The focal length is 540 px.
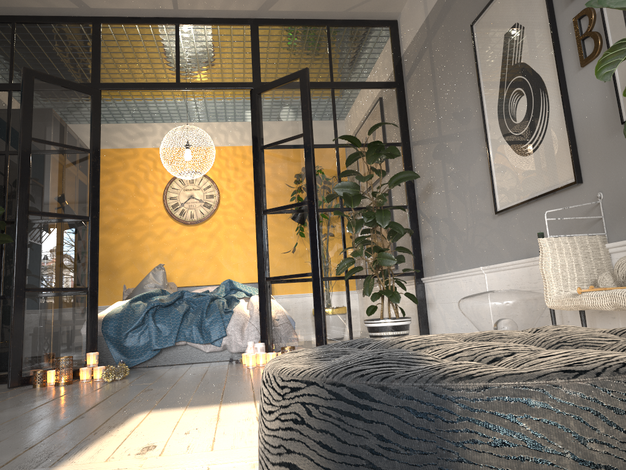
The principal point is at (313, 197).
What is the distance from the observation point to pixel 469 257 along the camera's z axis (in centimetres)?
369

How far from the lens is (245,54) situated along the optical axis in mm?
4814

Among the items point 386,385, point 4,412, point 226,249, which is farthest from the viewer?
point 226,249

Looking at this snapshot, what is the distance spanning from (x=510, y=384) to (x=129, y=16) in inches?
193

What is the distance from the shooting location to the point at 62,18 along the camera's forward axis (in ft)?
15.2

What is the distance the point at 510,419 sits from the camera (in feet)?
1.68

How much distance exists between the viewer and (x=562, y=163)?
2.57 meters

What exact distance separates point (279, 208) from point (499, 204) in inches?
71.9

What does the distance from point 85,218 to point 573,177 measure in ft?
11.4

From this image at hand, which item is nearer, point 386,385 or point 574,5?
point 386,385

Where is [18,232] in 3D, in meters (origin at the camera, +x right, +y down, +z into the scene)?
(-2.08, 0.24, 3.82)

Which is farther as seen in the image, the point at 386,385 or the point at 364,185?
the point at 364,185

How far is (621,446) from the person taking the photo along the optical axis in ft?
1.61

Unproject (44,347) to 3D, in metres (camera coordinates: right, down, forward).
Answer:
(-1.90, 1.06, 3.84)

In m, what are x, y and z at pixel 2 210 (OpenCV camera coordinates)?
(-2.29, 0.09, 3.99)

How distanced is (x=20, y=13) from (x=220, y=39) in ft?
5.50

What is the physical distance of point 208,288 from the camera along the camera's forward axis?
6.23m

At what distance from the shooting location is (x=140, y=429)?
6.71ft

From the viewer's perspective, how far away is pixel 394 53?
4998 mm

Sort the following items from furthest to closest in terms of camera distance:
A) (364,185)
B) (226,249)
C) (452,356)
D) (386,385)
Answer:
(226,249)
(364,185)
(452,356)
(386,385)

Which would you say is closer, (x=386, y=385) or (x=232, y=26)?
(x=386, y=385)

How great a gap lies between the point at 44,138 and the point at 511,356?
13.7 ft

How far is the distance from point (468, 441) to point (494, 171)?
290 cm
